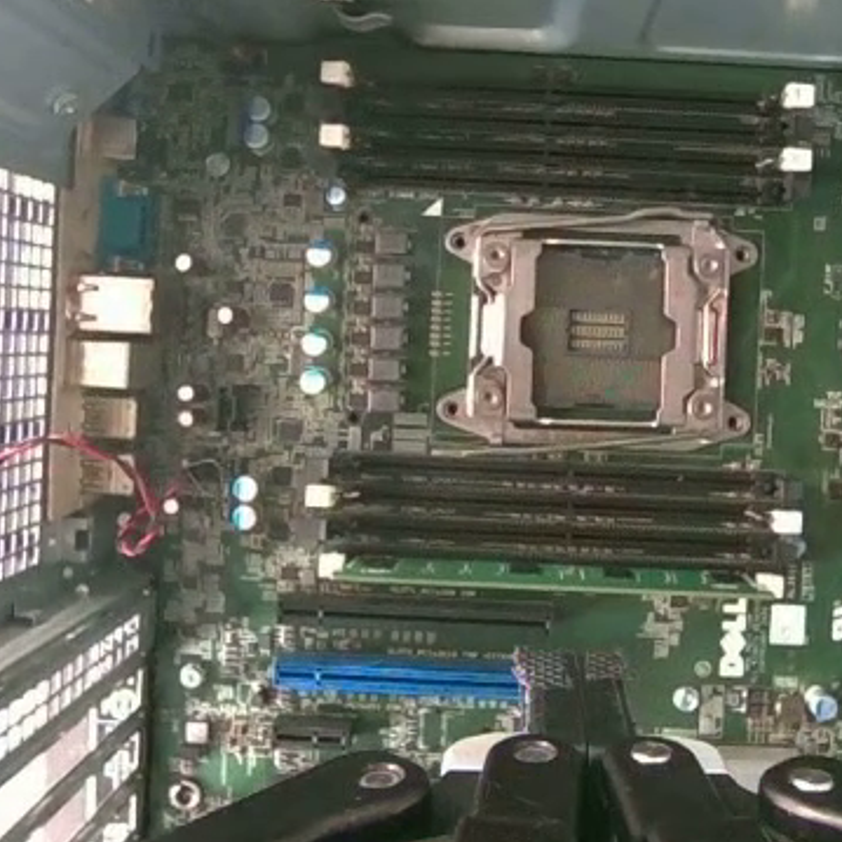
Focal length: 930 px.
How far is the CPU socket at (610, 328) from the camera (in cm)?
30.5
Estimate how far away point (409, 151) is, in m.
0.308
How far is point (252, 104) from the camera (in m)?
0.306
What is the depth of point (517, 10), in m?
0.282
